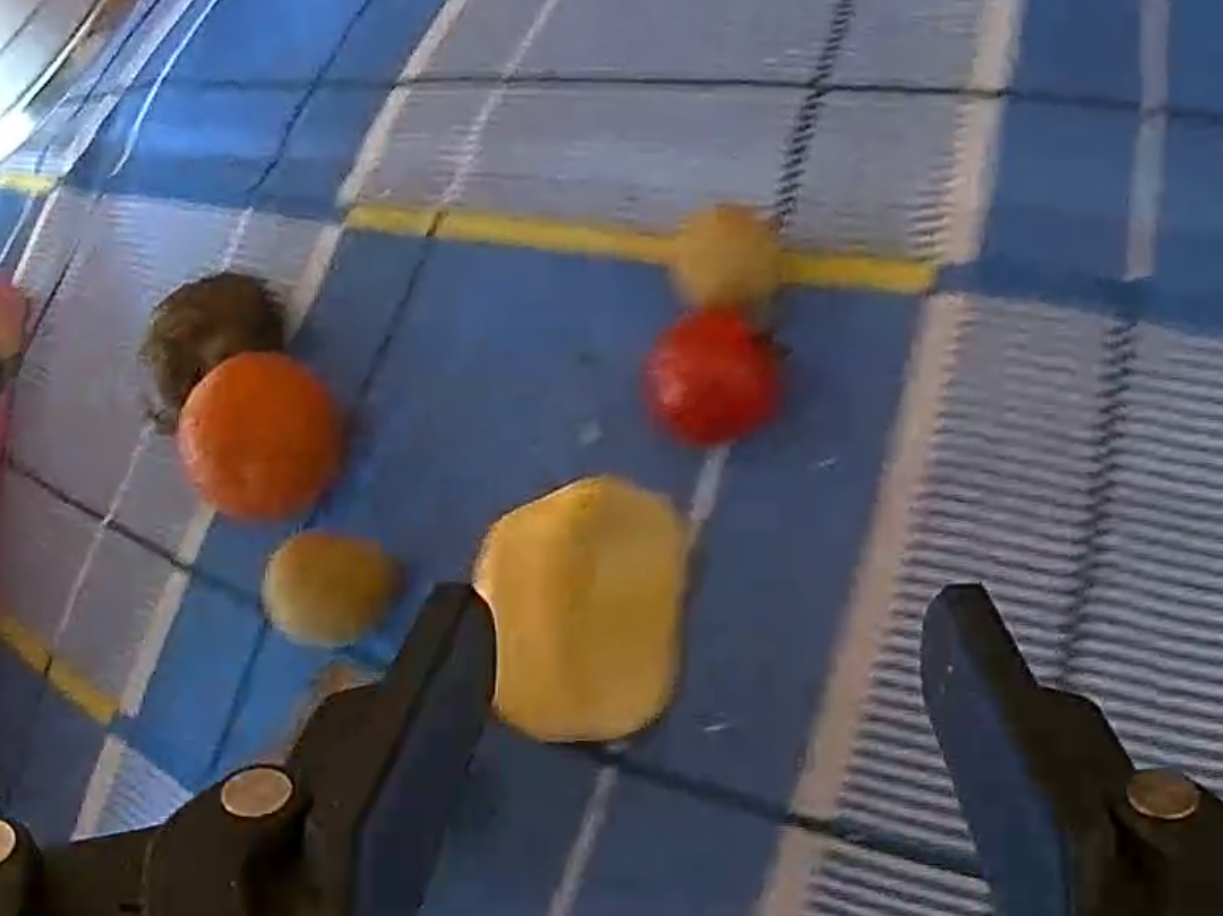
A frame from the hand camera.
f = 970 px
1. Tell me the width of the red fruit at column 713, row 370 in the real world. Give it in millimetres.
It's about 27 mm across.
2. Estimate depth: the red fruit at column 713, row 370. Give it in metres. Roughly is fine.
Approximately 0.18 m.
